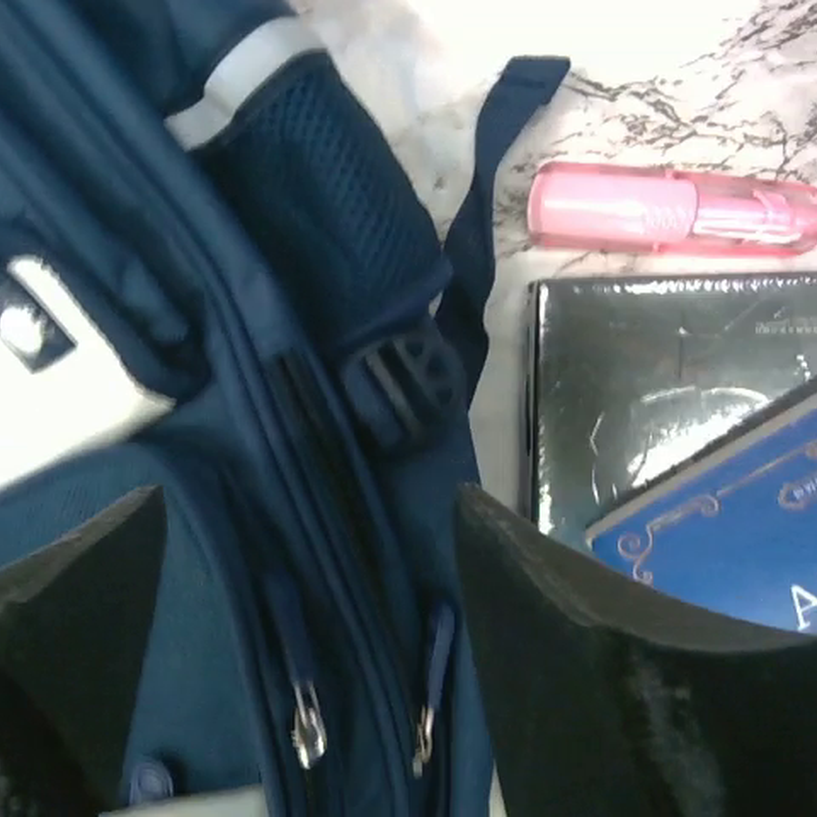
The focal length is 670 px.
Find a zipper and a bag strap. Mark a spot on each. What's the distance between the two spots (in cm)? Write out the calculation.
Zipper: at (441, 622), depth ~ 18.7 cm
Bag strap: at (528, 80), depth ~ 21.3 cm
Difference across the image ~ 16.9 cm
Depth difference = 21.3 - 18.7 = 2.6 cm
Straight-line distance = sqrt(difference across the image**2 + depth difference**2) = sqrt(16.9**2 + 2.6**2) = 17.1 cm
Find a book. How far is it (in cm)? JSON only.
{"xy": [645, 366], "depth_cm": 20.6}
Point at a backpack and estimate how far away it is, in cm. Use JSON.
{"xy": [230, 625], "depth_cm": 16.3}
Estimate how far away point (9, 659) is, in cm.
7.8
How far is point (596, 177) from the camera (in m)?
0.21
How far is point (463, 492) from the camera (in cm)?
13.8
